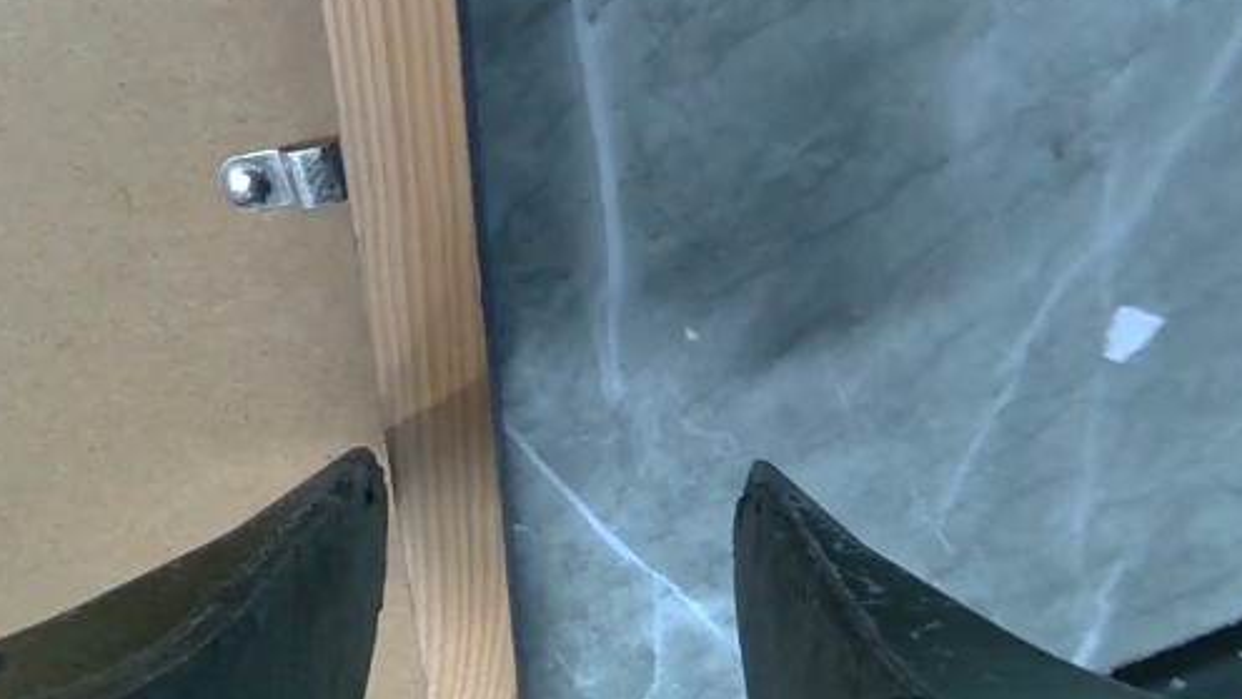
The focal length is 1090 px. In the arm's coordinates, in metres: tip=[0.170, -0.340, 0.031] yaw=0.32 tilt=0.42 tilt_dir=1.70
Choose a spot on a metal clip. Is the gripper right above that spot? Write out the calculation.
Metal clip: at (281, 179)
Spot straight below the gripper: (555, 399)
Gap right in the image ≈ -0.036 m
Gap up in the image ≈ 0.037 m
Image right, in the arm's axes = (cos(yaw), sin(yaw)) = (cos(0.32), sin(0.32)) = (0.949, 0.315)
Image up, in the arm's axes = (-sin(yaw), cos(yaw)) = (-0.315, 0.949)
Move = gap right × image right + gap up × image up = -0.036 × (0.949, 0.315) + 0.037 × (-0.315, 0.949) = (-0.046, 0.024) m
New position = tip + move = (0.170, -0.340) + (-0.046, 0.024) = (0.124, -0.316) m
Distance to move = √((-0.046)² + 0.024²) = 0.052 m
Lined up (within 0.02 m)? 0.052 ≥ 0.02, so no
